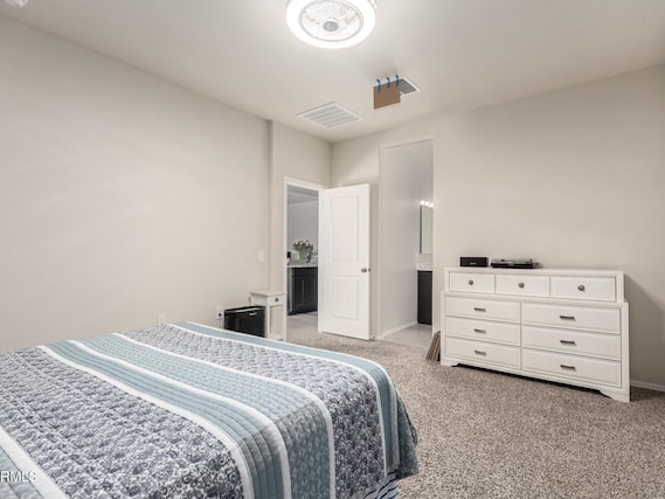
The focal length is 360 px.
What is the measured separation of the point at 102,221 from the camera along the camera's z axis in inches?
113

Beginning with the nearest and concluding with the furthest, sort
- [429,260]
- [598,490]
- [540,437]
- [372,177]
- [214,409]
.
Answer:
[214,409] < [598,490] < [540,437] < [372,177] < [429,260]

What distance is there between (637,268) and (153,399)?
12.1 feet

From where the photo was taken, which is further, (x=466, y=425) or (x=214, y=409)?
(x=466, y=425)

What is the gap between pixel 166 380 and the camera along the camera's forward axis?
1249 millimetres

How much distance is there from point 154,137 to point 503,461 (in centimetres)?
350

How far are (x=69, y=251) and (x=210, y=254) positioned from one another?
124cm

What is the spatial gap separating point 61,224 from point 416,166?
14.5 feet

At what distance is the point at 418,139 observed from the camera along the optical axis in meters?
4.32

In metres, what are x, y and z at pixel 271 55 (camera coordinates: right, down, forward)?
(-0.48, -1.52, 2.85)

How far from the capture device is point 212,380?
1.25m

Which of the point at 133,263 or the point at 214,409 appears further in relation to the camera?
the point at 133,263

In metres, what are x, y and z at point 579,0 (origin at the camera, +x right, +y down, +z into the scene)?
(1.50, -1.51, 2.24)

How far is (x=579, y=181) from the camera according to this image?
3.36 meters

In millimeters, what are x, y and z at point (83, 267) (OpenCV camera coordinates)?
(-1895, 134, 2756)

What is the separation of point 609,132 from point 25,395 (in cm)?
426

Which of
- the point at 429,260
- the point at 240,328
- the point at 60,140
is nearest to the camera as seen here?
the point at 60,140

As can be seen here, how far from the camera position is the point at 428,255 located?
5.68 meters

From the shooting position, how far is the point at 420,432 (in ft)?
7.32

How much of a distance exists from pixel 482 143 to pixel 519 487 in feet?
10.5

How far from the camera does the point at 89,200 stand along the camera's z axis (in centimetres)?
280

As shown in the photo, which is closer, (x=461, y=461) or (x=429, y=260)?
(x=461, y=461)

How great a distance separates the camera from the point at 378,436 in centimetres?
132
